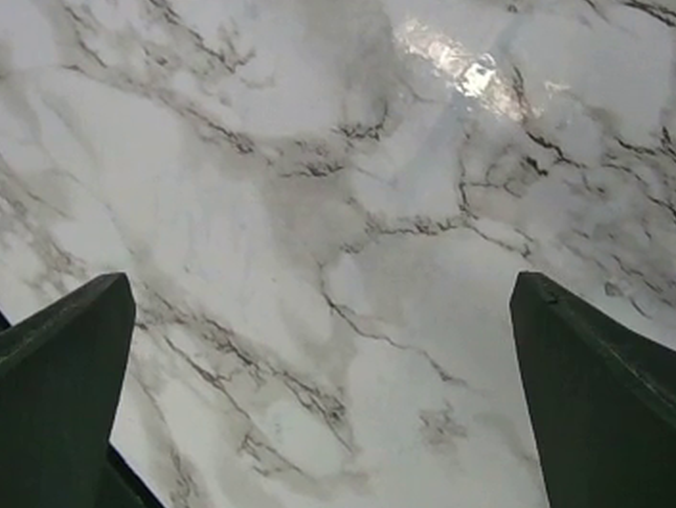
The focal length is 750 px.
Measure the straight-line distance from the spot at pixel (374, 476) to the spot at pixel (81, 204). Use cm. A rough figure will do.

Roughly 16 centimetres.

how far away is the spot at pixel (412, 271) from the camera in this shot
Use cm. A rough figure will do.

About 23 centimetres from the camera.

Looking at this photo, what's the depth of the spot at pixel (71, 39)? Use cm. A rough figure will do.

That's 29 centimetres.

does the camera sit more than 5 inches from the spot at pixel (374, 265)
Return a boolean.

true

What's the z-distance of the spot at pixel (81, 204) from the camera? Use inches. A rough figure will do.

12 inches or so.

